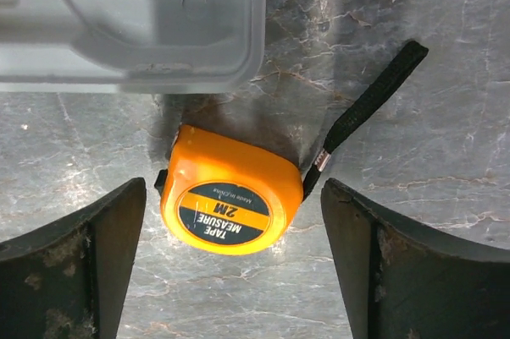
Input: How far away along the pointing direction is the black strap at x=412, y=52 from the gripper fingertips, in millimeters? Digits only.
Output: 18
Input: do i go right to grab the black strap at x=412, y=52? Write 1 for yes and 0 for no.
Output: 1
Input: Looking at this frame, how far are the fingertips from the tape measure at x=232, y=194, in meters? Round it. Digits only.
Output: 0.01
